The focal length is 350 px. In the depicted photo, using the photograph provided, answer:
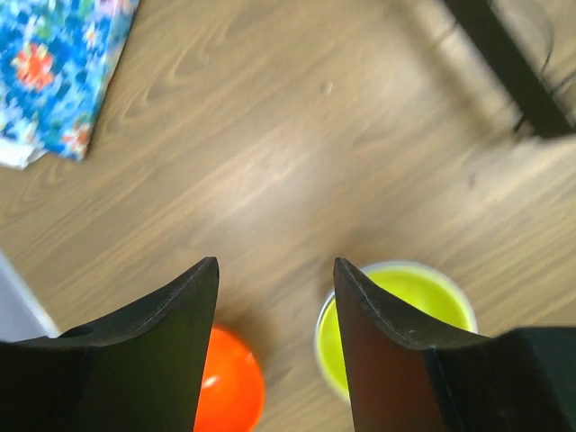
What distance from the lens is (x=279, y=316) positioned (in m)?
0.338

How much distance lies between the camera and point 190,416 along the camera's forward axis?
0.351 ft

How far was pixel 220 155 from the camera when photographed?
32.5 cm

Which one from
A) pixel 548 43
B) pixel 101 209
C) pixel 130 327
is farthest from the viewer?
pixel 101 209

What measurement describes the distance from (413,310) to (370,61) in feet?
0.885

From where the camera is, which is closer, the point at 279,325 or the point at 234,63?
the point at 234,63

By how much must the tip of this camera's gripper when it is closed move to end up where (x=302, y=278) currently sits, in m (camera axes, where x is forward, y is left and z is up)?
(0.182, -0.018, -0.036)

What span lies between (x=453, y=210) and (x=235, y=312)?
223 millimetres

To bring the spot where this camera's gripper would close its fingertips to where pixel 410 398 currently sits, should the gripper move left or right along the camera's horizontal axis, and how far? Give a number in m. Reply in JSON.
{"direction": "right", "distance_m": 0.026}

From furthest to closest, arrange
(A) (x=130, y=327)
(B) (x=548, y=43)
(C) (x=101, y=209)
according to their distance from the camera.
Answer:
(C) (x=101, y=209) > (B) (x=548, y=43) > (A) (x=130, y=327)

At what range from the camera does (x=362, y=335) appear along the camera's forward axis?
90 mm

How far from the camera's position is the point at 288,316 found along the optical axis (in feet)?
1.105

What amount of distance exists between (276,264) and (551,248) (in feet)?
0.800

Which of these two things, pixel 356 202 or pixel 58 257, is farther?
pixel 58 257

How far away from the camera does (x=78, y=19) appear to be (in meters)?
0.303

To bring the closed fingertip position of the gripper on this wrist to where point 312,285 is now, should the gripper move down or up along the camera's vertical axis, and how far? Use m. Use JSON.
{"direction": "down", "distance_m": 0.043}

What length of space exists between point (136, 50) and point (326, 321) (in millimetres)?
293

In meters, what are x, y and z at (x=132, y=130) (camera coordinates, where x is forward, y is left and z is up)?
(0.330, 0.149, 0.085)

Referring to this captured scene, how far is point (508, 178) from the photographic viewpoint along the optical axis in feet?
0.994

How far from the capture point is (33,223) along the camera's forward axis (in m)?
0.352

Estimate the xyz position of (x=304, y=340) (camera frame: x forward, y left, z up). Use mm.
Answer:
(338, -14, -116)

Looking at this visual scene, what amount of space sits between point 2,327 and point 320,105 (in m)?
0.397

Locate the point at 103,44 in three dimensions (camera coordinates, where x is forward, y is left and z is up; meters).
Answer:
(0.304, 0.163, 0.153)

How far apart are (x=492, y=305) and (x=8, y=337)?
19.11 inches

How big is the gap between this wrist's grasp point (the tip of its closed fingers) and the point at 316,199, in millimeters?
179

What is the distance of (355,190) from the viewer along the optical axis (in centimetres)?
31.7
